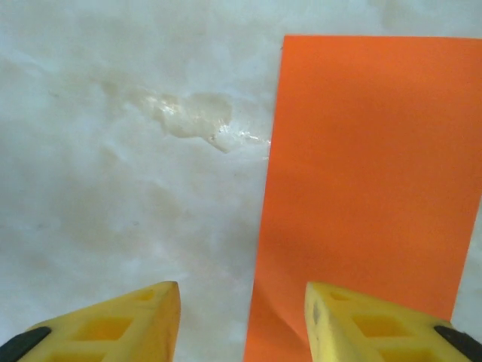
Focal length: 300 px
Question: How far must the fingertips go to be at the orange paper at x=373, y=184?
Answer: ~91 millimeters

